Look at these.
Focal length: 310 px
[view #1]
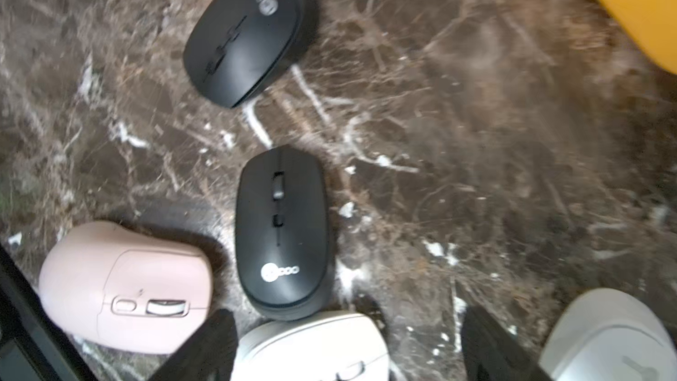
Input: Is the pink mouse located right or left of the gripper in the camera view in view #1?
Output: left
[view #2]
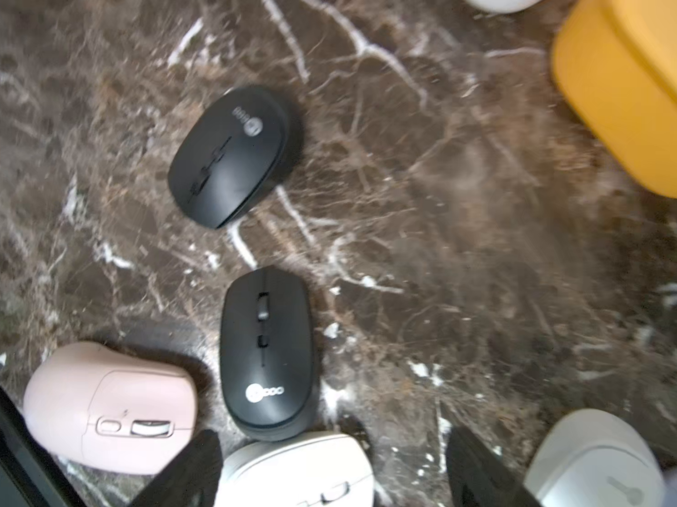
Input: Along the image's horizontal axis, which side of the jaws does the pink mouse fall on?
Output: left
